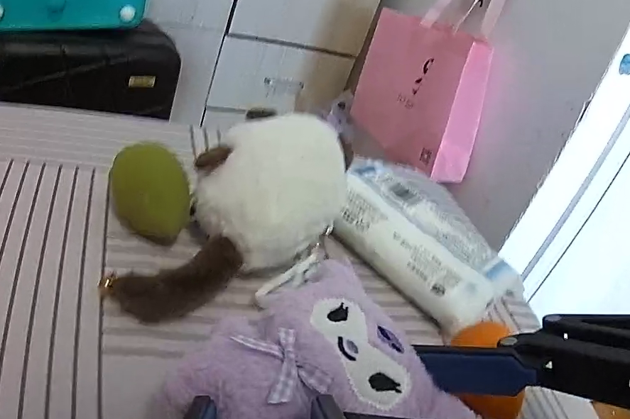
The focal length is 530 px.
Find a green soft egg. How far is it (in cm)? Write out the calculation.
Location: (149, 180)
Edges: (149, 142), (149, 238)
Apparent span = 238 - 142 = 96 px
Physical span ≈ 5.0 cm
Distance = focal length · physical span / apparent span = 530 · 5.0 / 96 = 27.6 cm
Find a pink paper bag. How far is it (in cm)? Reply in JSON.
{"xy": [421, 90], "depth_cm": 89.5}
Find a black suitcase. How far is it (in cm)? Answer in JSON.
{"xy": [125, 71], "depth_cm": 83.0}
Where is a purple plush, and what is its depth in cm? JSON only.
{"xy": [322, 337], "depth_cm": 18.7}
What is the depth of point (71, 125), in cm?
33.0
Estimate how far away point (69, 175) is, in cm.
29.0
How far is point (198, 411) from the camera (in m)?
0.137
